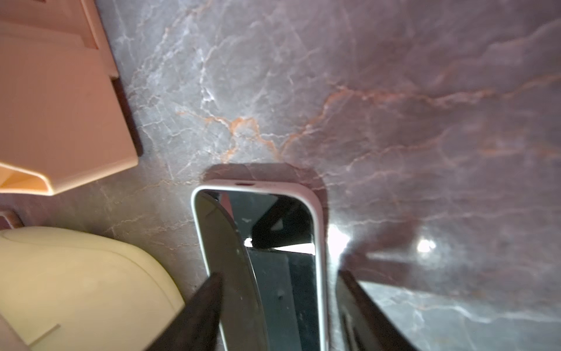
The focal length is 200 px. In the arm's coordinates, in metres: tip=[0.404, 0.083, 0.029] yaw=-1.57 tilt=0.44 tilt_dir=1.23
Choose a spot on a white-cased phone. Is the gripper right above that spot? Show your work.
White-cased phone: pixel (266, 218)
Where the gripper would land: (286, 267)
Error right in the image ≈ -0.010 m
Error up in the image ≈ 0.026 m
Image right, in the arm's axes = (cos(yaw), sin(yaw)) = (cos(-1.57), sin(-1.57)) = (0.001, -1.000)
Image up, in the arm's axes = (-sin(yaw), cos(yaw)) = (1.000, 0.001)
Move = error right * image right + error up * image up = -0.010 * (0.001, -1.000) + 0.026 * (1.000, 0.001) = (0.026, 0.010) m
New position = tip + move = (0.404, 0.083) + (0.026, 0.010) = (0.430, 0.093) m
Length of the move = sqrt(0.026^2 + 0.010^2) = 0.028 m
Lined up (within 0.02 m)? 0.028 >= 0.02, so no
